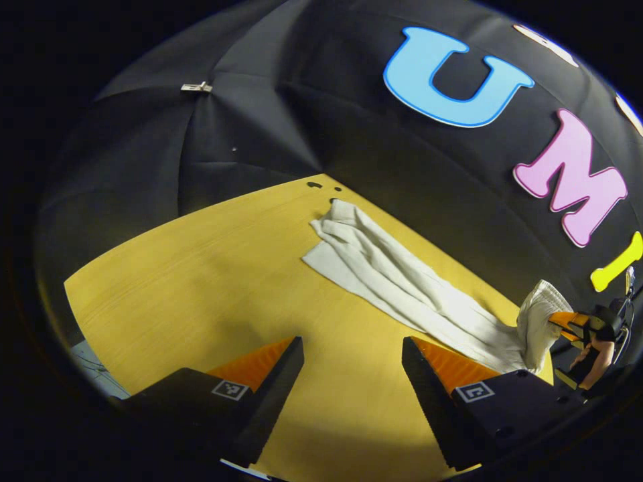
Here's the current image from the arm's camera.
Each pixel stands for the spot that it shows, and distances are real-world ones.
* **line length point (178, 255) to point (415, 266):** 411 millimeters.
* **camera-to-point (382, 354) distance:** 253 millimeters.
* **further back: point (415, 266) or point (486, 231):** Point (486, 231).
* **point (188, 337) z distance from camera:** 184 millimeters.
